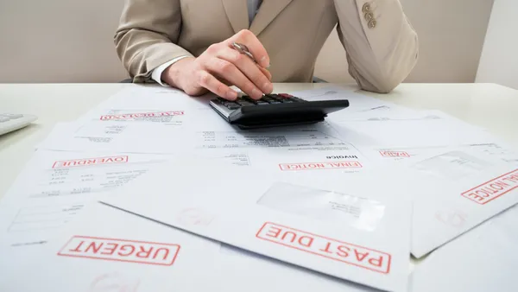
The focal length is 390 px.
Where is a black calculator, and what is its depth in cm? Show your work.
Pixel: (275, 111)
Opposite edges: (217, 111), (348, 105)
Size in the image = √((348 - 217)² + (111 - 105)²) = 131 px
Real size ≈ 15.2 cm
Depth = focal length · real size / size in the image = 390 · 15.2 / 131 = 45.3 cm
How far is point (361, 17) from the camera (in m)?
0.656
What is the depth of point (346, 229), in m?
0.287
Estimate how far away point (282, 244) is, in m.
0.271
